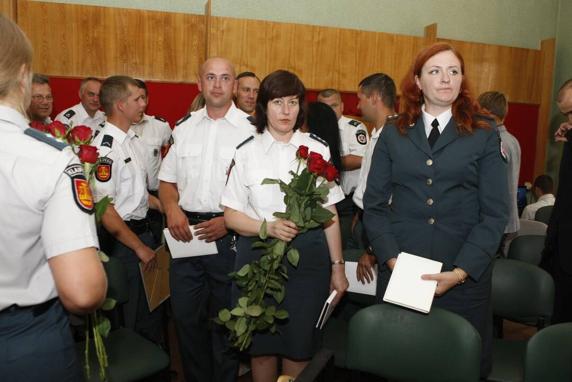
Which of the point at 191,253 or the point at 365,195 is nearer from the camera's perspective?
the point at 365,195

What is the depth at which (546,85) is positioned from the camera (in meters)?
7.13

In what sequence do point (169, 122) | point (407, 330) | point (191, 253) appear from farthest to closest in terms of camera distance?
point (169, 122), point (191, 253), point (407, 330)

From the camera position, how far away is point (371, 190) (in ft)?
6.90

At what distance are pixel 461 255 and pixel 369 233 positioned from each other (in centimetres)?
39

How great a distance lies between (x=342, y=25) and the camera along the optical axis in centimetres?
645

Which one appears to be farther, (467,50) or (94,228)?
(467,50)

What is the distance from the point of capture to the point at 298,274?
2.24 meters

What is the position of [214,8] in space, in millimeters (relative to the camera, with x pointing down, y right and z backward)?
(-2227, -873, -5891)

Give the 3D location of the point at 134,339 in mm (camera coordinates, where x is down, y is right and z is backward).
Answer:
(793, -811, -2586)

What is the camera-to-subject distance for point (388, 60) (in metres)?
6.33

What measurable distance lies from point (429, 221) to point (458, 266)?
0.68 ft

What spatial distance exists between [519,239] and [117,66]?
14.6 feet

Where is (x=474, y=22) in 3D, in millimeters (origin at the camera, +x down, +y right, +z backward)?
(-2461, 2751, -7043)

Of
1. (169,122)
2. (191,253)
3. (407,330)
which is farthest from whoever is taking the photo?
(169,122)

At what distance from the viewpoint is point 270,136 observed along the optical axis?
92.8 inches

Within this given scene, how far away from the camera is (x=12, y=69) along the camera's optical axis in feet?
3.86

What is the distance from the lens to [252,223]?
2.21 meters

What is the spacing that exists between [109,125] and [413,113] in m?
1.97

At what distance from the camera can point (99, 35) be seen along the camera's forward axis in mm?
5359

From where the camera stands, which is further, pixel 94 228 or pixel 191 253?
pixel 191 253

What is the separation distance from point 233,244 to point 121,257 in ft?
2.58
